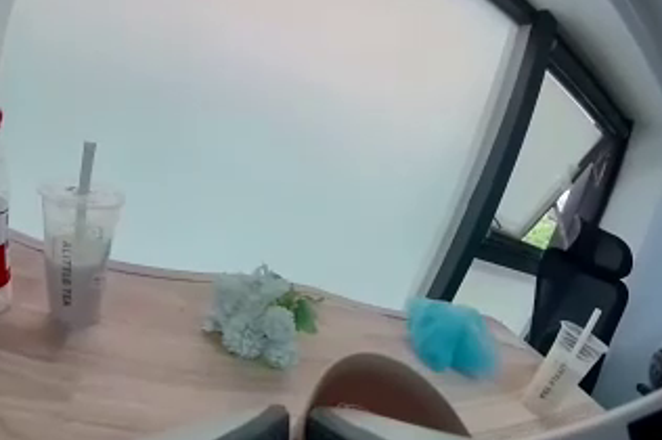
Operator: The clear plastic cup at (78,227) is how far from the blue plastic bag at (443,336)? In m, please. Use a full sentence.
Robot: distance from the blue plastic bag at (443,336) to the clear plastic cup at (78,227) is roughly 0.545 meters
